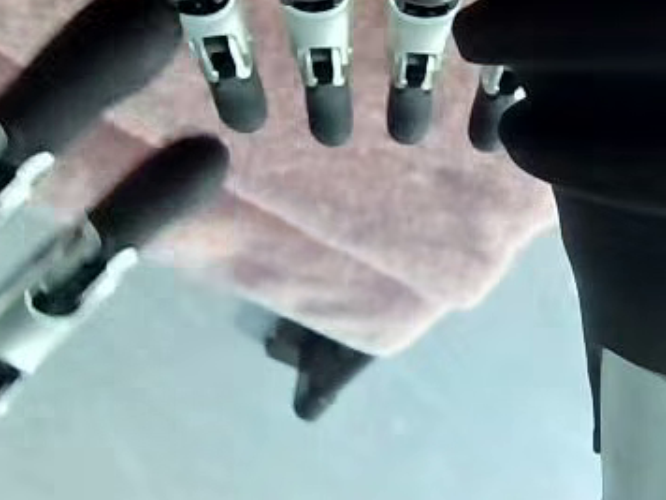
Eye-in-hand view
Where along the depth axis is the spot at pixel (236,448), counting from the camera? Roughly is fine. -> 41 cm.
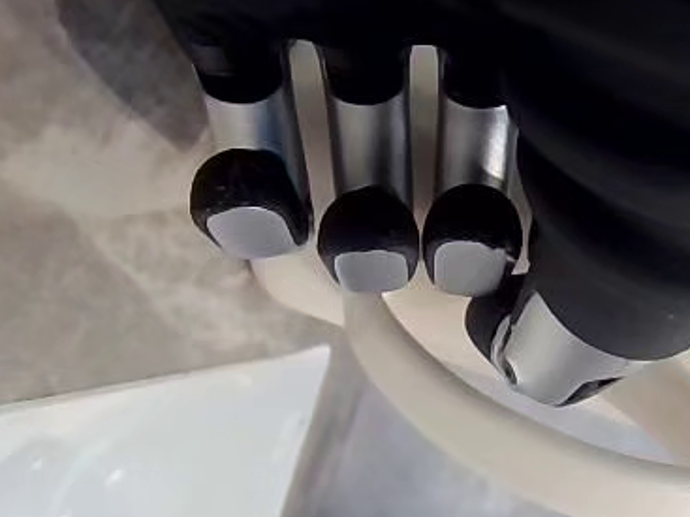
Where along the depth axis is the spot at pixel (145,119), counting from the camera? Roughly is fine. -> 13 cm.
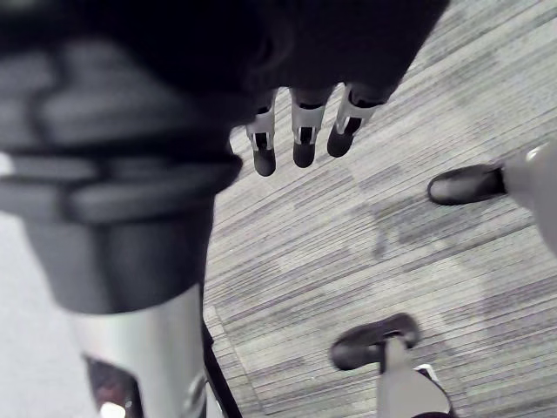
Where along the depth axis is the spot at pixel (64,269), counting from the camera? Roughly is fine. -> 7 cm.
